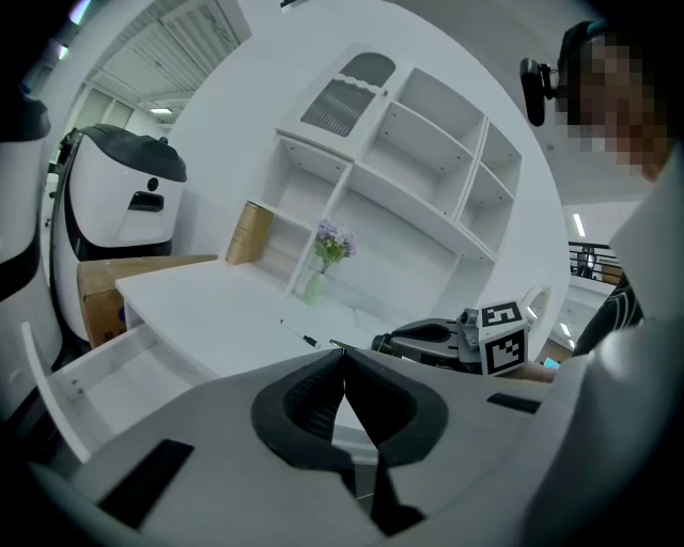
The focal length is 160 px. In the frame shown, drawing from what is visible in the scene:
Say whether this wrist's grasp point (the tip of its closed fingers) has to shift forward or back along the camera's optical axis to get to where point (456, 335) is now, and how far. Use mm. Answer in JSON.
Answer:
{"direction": "forward", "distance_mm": 94}

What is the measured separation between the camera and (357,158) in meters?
0.468

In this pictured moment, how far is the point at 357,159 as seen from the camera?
0.472 meters

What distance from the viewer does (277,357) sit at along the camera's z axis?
0.285 metres

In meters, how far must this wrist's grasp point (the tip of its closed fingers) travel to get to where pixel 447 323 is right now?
0.210

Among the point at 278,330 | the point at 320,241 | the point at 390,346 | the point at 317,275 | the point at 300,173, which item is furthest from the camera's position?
the point at 300,173

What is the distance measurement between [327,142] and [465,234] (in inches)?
23.25

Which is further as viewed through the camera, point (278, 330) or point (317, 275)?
point (317, 275)

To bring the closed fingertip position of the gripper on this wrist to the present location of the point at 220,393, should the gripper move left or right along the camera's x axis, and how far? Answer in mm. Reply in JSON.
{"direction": "left", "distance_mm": 61}

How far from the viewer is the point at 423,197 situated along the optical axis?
72.7 cm

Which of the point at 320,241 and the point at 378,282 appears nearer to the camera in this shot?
the point at 320,241

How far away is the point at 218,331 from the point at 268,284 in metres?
0.310

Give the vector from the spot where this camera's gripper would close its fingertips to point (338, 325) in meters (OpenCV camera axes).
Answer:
(-0.024, 0.132, 0.439)

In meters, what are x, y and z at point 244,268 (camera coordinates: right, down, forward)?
(-0.376, -0.015, 0.560)

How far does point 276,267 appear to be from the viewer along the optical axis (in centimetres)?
74.1

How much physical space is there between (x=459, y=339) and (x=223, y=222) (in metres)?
1.046

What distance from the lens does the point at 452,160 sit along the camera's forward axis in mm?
563

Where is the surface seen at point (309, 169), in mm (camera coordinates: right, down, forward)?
(-150, -465, 645)

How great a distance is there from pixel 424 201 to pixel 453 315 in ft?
1.788

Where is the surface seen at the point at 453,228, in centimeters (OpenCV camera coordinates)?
(41.8, -16.8, 52.7)

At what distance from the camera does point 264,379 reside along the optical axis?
6.5 centimetres

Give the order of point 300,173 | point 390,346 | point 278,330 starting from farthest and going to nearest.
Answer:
point 300,173
point 278,330
point 390,346

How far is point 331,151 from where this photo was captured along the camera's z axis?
0.454 meters

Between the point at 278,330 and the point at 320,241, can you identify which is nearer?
the point at 278,330

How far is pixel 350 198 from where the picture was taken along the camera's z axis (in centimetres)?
72.2

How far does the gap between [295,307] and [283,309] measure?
0.182 ft

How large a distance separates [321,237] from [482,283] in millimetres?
711
